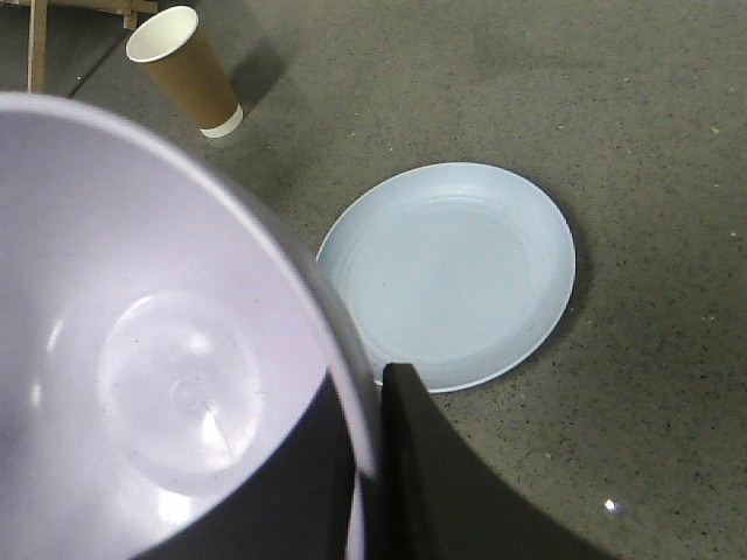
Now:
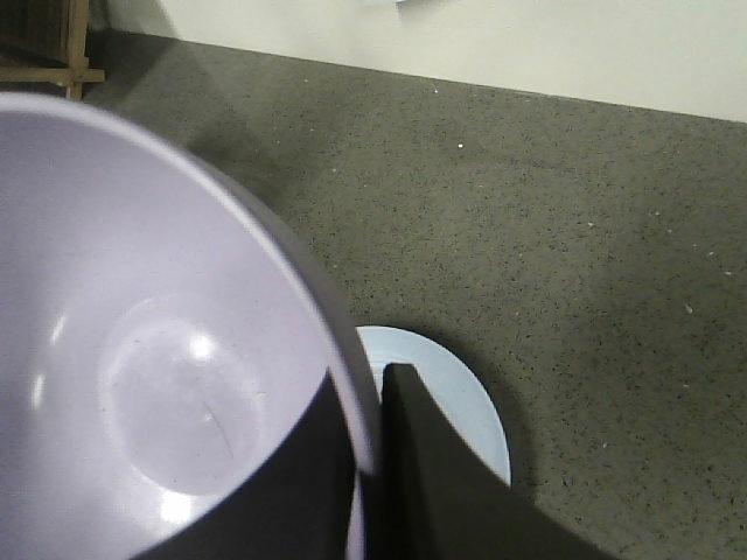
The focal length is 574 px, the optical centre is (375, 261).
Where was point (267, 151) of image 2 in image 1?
[323, 52]
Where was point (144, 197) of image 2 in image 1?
moved
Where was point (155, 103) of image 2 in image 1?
[210, 25]
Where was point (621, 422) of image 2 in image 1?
[663, 215]
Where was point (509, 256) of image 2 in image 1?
[555, 108]
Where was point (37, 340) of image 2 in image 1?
moved
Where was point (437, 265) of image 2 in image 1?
[490, 122]
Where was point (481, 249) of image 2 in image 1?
[530, 105]
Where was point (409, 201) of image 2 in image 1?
[460, 77]
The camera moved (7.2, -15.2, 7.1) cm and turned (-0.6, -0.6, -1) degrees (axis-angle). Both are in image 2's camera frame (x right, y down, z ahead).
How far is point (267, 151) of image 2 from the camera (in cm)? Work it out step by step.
In image 1: (323, 52)
Lens distortion: small
Corrected for the turn = (323, 52) rotated by (0.6, 0.6, 1) degrees = (333, 45)
Disparity in y = 45 - 151 = -106 px
Pixels from centre = 45 - 261 = -216 px
Depth = (focal length * move down - pixels from centre * move ahead) / disparity = (574 * (-15.2) - (-216) * 7.1) / (-106) = (-8724.8 - (-1533.6)) / (-106) = -7191.2 / (-106) = 67.8 cm
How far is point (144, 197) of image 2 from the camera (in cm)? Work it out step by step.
In image 1: it moved, so can't triangulate
Estimated depth: about 13.5 cm
